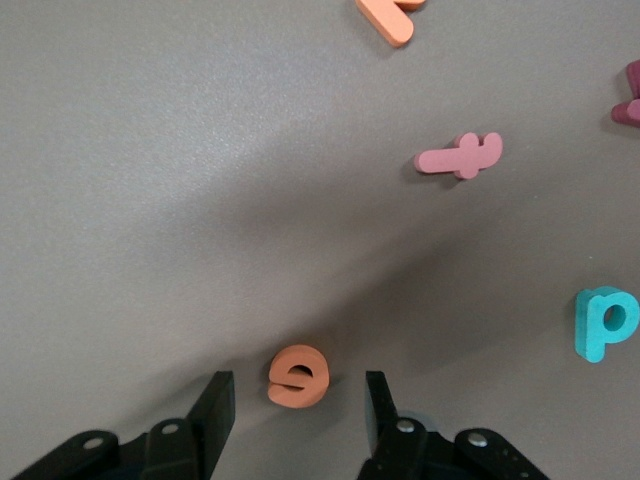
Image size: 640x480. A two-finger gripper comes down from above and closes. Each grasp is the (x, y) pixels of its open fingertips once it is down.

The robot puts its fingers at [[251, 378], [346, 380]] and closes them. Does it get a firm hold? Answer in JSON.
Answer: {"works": true}

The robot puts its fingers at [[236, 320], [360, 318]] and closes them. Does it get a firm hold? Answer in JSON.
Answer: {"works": false, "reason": "misses"}

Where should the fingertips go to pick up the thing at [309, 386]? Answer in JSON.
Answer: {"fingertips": [[243, 377], [354, 372]]}

